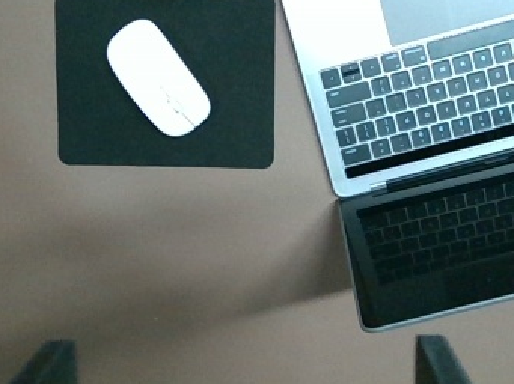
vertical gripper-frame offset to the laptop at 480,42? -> up: 11.0 cm
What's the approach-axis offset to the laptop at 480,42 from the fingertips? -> approximately 36.8 cm
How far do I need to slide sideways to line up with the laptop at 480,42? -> right: 18.4 cm
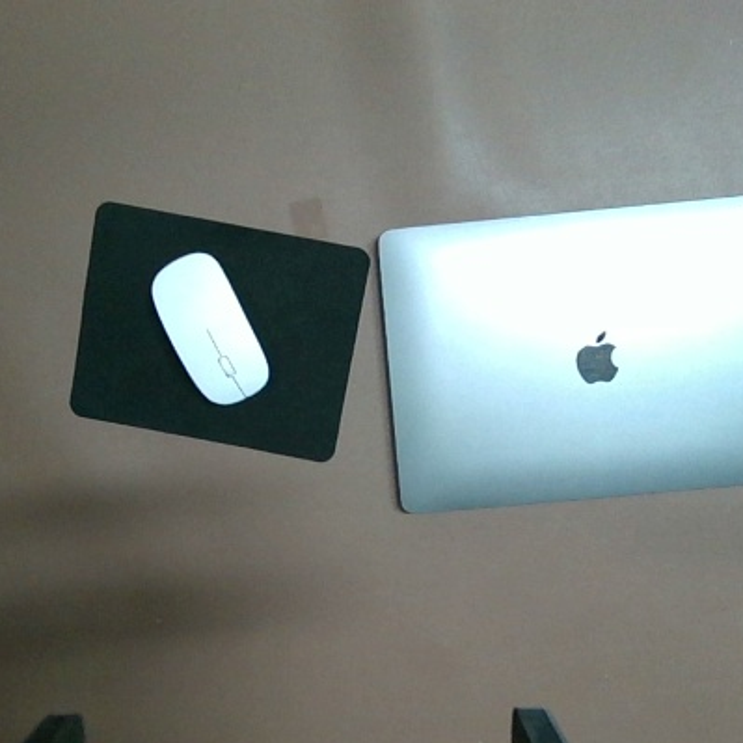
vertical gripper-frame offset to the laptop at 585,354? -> up: 10.3 cm
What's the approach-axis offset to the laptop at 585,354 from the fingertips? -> approximately 37.4 cm
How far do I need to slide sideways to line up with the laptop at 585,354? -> right: 18.3 cm
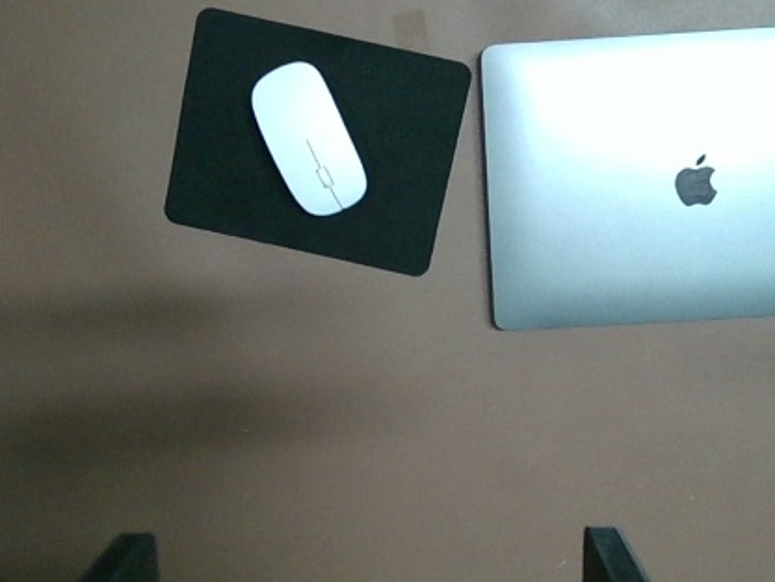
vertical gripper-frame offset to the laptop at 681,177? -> up: 10.0 cm
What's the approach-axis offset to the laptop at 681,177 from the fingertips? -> approximately 37.2 cm
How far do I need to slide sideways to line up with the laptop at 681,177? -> right: 20.0 cm
